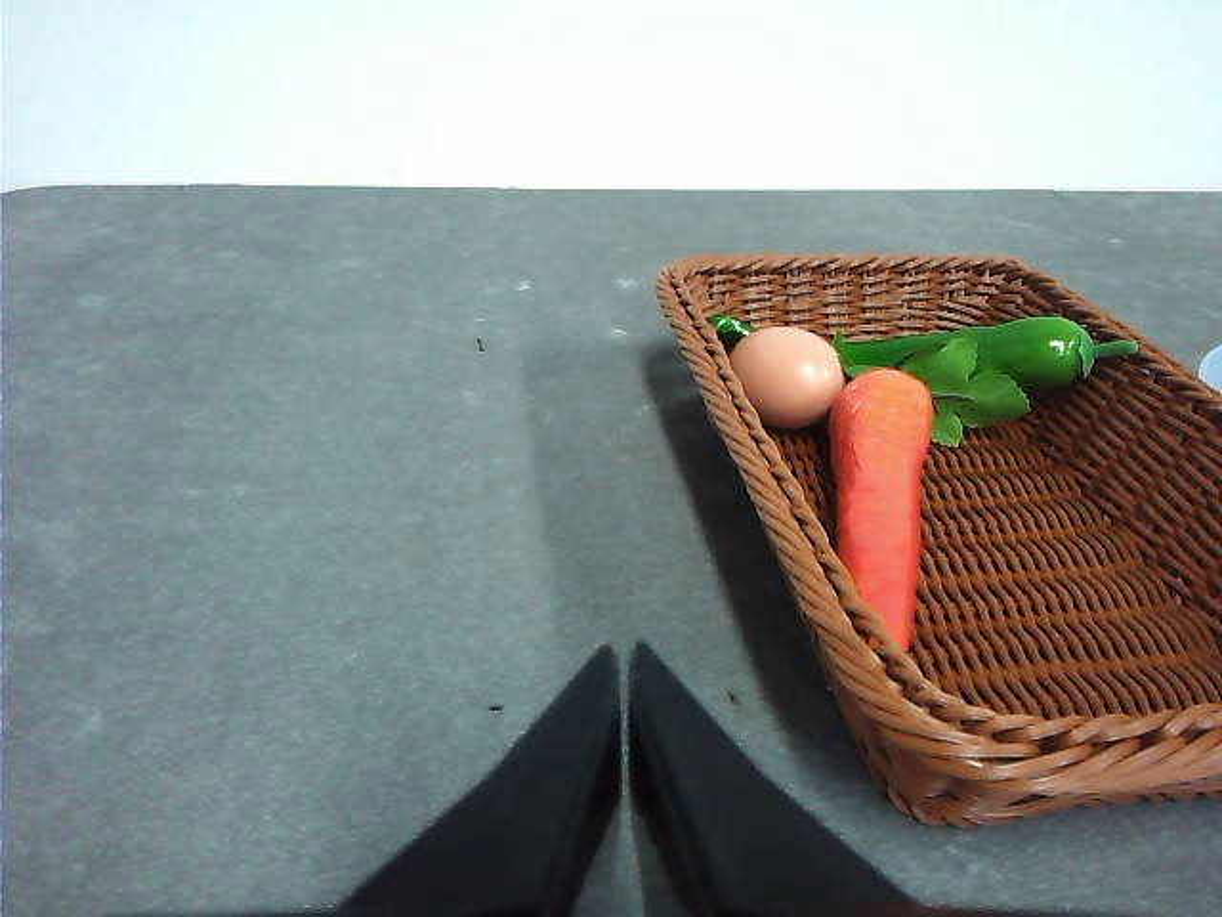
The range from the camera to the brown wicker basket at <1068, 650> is 27.9 centimetres.
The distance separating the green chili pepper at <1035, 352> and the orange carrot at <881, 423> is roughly 9.9 centimetres.
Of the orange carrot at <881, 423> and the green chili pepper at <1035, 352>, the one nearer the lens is the orange carrot.
